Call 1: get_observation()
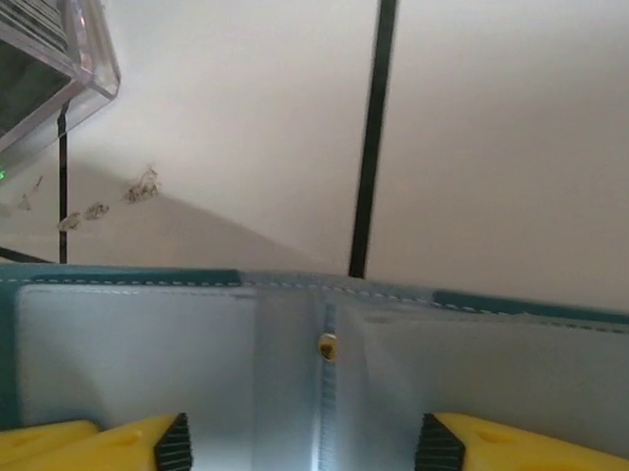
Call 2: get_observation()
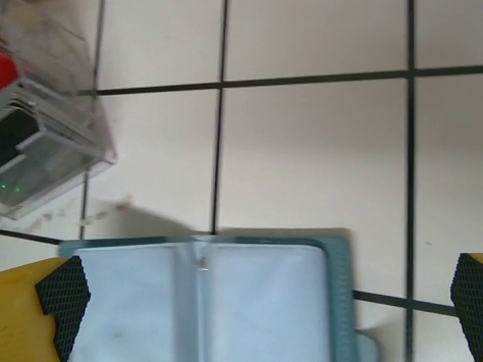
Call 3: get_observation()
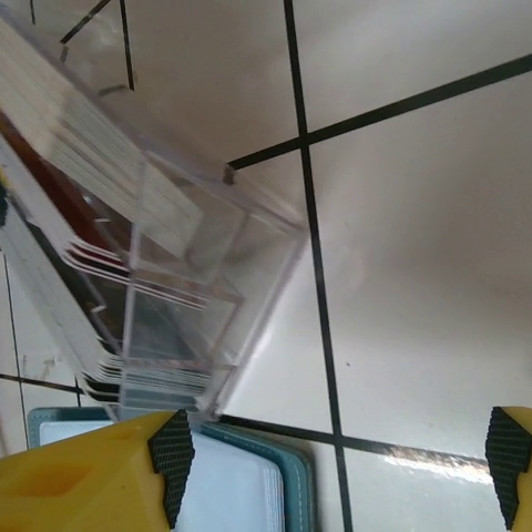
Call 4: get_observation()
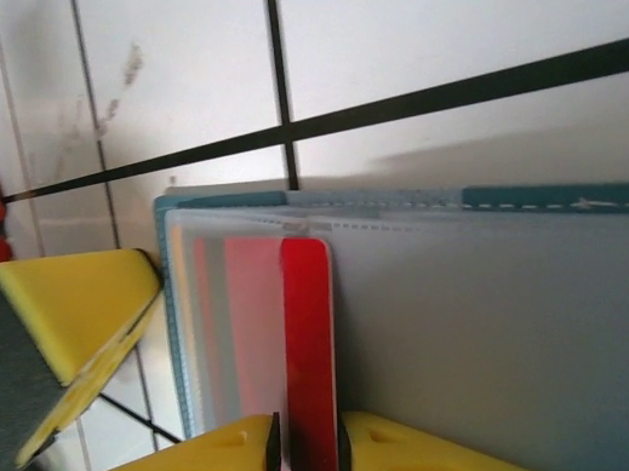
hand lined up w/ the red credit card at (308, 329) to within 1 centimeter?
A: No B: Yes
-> A
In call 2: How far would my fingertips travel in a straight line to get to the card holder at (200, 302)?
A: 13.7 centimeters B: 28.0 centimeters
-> A
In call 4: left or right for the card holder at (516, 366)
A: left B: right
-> B
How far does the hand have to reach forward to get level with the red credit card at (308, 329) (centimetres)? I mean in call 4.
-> 0.5 centimeters
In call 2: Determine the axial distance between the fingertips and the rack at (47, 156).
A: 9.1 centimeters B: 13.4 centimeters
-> B
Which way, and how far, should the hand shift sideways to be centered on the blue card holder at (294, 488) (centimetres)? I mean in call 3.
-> left by 1.4 centimeters
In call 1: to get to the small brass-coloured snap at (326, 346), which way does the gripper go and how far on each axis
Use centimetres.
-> right by 0.4 centimeters, up by 1.1 centimeters, forward by 1.5 centimeters
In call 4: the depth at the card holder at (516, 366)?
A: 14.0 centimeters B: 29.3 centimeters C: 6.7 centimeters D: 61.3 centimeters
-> C
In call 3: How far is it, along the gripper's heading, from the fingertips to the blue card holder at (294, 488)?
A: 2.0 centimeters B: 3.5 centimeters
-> B
